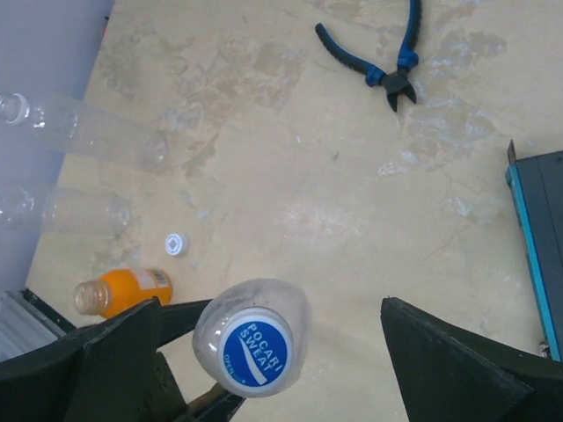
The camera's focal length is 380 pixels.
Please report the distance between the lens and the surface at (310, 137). 45.2 cm
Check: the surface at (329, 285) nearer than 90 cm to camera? yes
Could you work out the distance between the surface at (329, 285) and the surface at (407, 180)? 14.0 cm
